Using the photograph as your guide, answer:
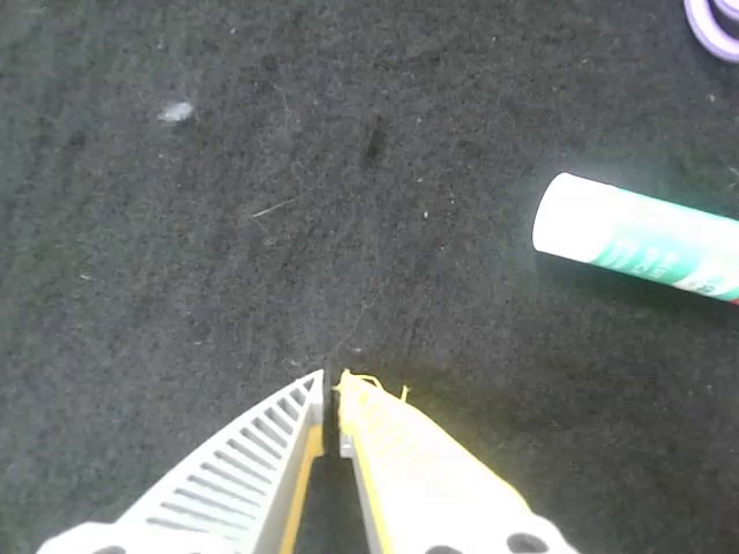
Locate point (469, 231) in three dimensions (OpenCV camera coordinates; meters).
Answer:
(0.033, -0.012, 0.157)

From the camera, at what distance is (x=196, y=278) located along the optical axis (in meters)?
0.157

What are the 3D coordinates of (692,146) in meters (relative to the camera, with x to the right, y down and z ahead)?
(0.100, -0.037, 0.158)

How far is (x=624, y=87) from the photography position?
0.157 metres

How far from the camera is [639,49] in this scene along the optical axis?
0.520 feet

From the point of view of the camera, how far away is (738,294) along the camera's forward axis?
0.146 meters

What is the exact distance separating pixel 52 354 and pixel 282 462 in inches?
3.72

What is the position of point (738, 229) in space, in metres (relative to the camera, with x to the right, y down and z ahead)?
(0.104, -0.011, 0.143)

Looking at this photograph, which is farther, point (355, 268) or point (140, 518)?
point (355, 268)

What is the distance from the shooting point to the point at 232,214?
0.518 ft

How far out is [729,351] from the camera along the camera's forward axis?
0.510ft

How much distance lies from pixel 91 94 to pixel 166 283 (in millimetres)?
62

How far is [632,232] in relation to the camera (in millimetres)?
141

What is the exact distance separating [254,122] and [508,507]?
125mm

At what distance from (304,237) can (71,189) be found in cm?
7.1

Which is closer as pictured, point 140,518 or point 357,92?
point 140,518

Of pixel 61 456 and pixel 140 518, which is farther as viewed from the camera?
pixel 61 456

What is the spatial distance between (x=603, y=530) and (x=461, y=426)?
5.0 centimetres

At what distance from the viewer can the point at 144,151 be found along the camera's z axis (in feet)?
0.521

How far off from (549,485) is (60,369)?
0.478ft

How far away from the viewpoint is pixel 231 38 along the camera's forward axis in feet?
0.530
